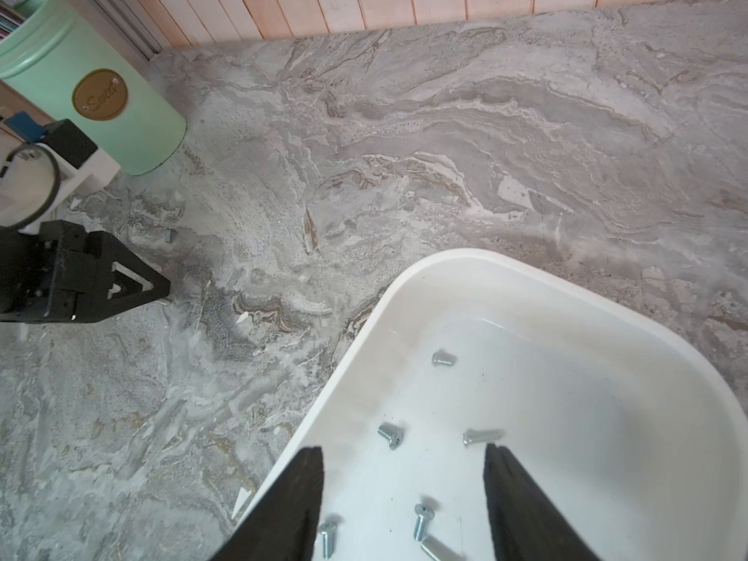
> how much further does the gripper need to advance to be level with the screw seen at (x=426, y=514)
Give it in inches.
2.0
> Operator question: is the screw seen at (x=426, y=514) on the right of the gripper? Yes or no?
Yes
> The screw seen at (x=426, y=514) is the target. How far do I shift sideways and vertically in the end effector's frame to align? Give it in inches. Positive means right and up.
[0.4, -4.5]
